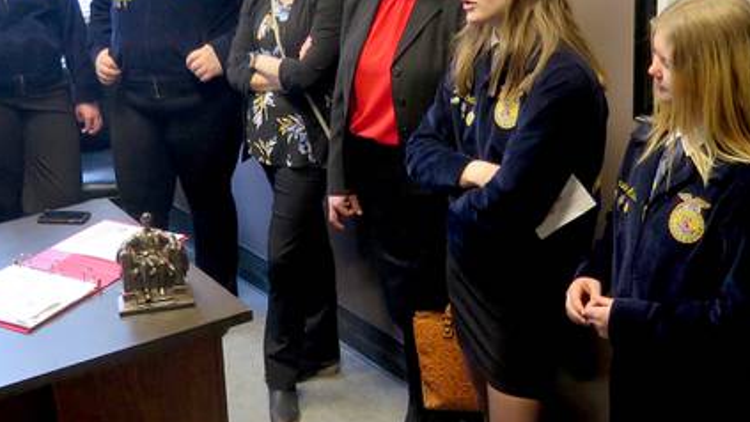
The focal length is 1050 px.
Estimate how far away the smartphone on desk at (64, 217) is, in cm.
254.3
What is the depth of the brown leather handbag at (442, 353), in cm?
257.2
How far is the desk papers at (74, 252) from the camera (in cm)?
230.3
